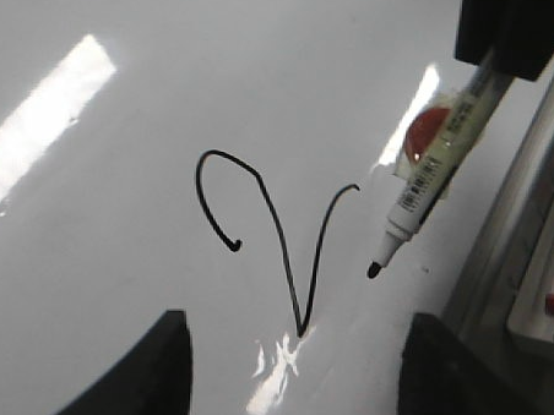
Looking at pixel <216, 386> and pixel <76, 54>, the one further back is pixel <76, 54>.
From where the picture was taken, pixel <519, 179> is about 39.3 centimetres away.
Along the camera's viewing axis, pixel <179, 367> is 10.4 centimetres out.
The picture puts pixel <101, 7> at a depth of 38.0 centimetres.
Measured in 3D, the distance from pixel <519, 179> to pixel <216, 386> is 23.5 centimetres.
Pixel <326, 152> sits 37.3 centimetres from the camera.
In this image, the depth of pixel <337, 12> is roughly 42.5 centimetres.
